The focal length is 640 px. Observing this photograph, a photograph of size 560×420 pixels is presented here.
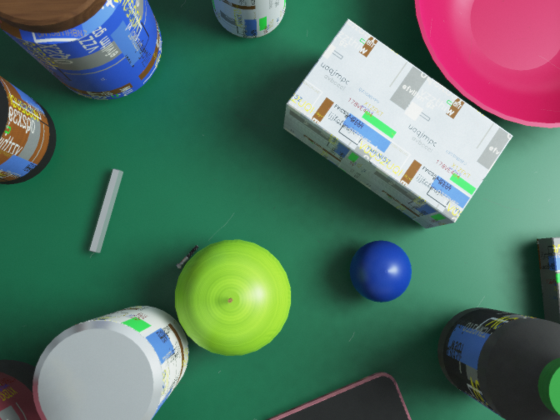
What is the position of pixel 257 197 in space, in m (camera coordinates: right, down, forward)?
(-0.016, -0.009, 0.466)

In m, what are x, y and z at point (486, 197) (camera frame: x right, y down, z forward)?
(0.154, -0.009, 0.470)

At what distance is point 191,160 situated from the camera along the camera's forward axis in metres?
0.47

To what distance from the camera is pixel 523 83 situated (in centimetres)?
47.2

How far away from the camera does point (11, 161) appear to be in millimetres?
413

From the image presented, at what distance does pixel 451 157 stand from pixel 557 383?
0.15 m

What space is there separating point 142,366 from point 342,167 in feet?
0.67

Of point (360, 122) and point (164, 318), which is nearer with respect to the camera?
point (360, 122)

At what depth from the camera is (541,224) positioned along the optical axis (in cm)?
46.9

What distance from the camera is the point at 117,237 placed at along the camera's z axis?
462 millimetres

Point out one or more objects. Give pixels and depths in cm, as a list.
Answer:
- can [112, 367]: 33.5 cm
- bottle [521, 366]: 34.0 cm

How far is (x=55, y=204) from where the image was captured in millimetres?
463

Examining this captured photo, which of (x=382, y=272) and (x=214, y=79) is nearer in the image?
(x=382, y=272)

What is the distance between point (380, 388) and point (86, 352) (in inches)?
8.31

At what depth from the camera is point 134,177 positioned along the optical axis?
0.47m

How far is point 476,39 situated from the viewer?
47.6 cm

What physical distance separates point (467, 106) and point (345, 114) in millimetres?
78

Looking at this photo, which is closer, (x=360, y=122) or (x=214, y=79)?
(x=360, y=122)
